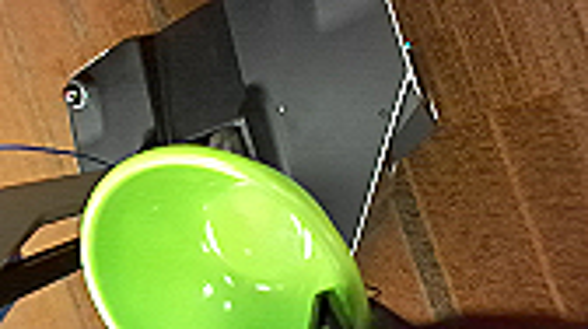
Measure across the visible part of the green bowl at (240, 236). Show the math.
Actual span ≈ 10.8 cm
Opposite edges: (82, 236), (341, 236)
Span in pixels = 341 - 82 = 259 px
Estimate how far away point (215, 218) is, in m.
0.168
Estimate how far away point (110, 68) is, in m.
0.593
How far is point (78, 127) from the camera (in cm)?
63.0
